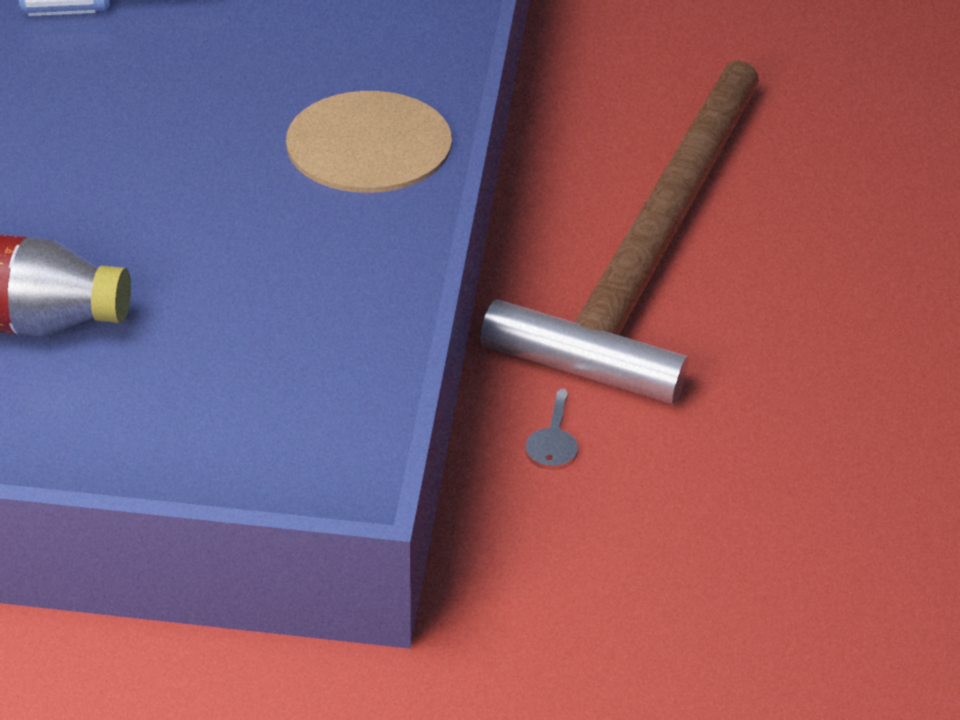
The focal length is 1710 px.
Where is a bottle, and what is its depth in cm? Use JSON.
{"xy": [56, 288], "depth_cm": 90.6}
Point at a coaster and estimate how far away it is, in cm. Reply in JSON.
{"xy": [368, 141], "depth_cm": 107.3}
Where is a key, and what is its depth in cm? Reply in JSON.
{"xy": [552, 441], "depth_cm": 88.9}
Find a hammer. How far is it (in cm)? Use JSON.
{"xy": [631, 269], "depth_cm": 96.0}
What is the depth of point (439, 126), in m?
1.087
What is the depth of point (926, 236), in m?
1.028
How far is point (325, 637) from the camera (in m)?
0.795
